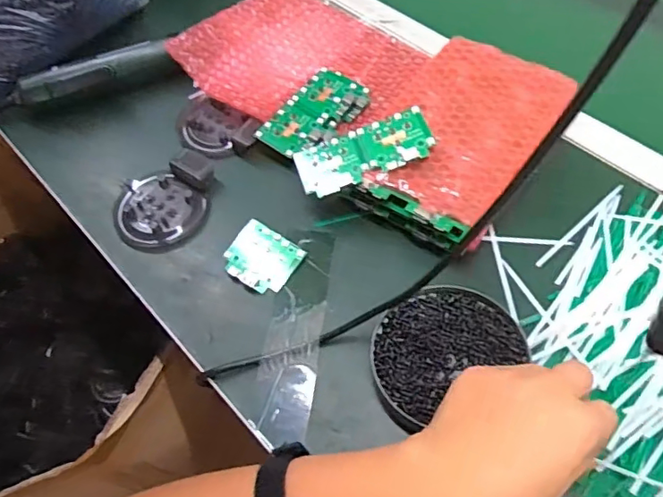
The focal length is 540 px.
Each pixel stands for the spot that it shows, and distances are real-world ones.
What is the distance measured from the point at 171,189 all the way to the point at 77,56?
0.775 ft

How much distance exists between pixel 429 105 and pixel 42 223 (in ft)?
2.764

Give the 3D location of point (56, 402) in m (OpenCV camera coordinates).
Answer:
(-0.506, 0.284, 0.981)

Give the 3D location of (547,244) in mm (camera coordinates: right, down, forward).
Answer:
(184, -3, 471)

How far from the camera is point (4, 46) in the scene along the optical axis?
1.947ft

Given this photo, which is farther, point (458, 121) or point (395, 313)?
point (458, 121)

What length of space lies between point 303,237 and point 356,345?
117 millimetres

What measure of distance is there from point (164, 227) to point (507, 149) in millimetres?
312

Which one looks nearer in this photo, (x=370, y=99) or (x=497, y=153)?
(x=497, y=153)

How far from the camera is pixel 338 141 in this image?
19.37 inches

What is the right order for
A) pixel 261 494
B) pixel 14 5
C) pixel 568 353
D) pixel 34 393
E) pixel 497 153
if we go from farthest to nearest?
1. pixel 34 393
2. pixel 14 5
3. pixel 497 153
4. pixel 568 353
5. pixel 261 494

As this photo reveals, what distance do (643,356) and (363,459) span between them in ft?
0.738

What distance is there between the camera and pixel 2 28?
60.1cm

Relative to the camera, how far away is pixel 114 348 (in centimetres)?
104.0

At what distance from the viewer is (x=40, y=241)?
1.050 m

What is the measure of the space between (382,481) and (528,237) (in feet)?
0.846

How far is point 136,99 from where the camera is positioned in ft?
1.953

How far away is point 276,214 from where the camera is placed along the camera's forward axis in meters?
0.501

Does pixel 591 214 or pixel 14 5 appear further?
pixel 14 5

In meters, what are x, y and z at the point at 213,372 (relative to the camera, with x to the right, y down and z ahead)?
(-0.092, 0.097, 0.420)

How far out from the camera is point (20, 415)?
37.10 inches

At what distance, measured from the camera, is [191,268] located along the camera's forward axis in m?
0.481

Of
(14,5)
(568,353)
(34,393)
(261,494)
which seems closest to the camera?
(261,494)
